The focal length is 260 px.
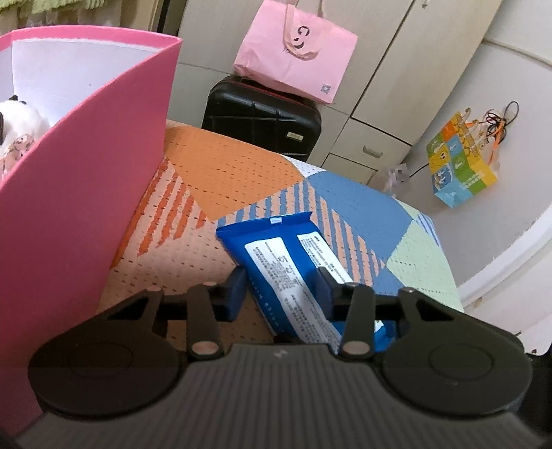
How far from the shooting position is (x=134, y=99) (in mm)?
105

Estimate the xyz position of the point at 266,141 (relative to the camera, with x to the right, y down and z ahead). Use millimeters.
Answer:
(-36, -215, 749)

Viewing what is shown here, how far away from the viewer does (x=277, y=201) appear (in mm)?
233

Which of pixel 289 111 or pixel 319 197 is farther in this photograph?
pixel 289 111

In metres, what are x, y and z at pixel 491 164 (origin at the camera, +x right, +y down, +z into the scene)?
(0.647, -0.149, 0.574)

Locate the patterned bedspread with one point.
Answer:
(224, 173)

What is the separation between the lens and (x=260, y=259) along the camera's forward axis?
17.1 cm

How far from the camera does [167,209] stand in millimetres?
182

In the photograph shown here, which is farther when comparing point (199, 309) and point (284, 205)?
point (284, 205)

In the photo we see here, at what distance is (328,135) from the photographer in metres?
1.00

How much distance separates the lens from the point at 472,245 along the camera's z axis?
0.61m

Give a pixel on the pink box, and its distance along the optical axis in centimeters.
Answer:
[86,193], 8.5 centimeters

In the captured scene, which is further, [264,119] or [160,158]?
[264,119]

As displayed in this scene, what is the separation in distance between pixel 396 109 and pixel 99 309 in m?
1.08

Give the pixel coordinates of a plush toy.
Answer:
[17,128]

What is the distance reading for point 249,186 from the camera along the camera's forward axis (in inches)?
9.18

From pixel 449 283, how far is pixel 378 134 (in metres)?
0.87

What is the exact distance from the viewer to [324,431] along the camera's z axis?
0.03m

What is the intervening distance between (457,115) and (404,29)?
35.5 cm

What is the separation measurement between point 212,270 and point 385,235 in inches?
7.39
